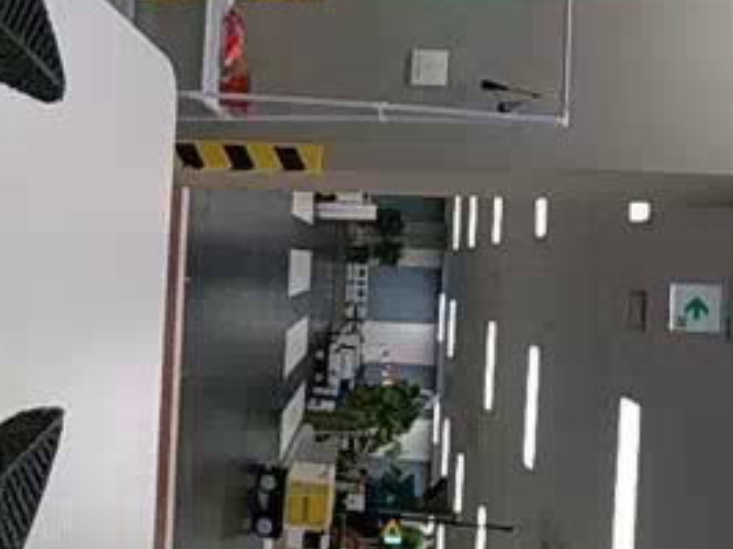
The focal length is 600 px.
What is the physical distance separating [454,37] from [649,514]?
3.123 metres

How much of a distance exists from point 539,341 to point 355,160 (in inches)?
187.81

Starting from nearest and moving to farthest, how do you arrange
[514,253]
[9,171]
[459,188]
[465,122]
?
[9,171]
[465,122]
[459,188]
[514,253]

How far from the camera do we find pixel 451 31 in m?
2.068

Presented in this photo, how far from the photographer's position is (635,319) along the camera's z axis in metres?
3.988

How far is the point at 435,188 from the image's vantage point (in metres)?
2.588

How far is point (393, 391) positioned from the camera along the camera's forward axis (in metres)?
9.646

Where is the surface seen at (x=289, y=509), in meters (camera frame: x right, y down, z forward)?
(-0.692, 2.083, 5.306)

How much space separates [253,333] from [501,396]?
4161 mm

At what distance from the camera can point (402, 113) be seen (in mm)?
2098

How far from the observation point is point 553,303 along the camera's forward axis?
592.3 centimetres

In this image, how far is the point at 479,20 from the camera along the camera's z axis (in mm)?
2066

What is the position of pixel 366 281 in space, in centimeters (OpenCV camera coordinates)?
(-3.5, 14.9, 1427.0)

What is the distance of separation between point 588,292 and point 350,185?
311.2 cm

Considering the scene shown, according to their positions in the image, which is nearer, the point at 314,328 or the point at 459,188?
the point at 459,188

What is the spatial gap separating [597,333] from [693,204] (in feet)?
7.299

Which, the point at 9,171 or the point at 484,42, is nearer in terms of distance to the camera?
the point at 9,171

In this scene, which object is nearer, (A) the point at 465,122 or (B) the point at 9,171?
(B) the point at 9,171

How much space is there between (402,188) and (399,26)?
2.388 ft

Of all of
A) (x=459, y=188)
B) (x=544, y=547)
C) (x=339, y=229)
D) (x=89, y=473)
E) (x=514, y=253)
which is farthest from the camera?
(x=339, y=229)

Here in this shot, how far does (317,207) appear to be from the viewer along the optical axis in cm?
896.5

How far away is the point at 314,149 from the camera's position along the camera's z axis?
2.087 metres

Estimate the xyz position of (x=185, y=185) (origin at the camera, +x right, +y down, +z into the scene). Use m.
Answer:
(-0.851, -0.420, 2.705)
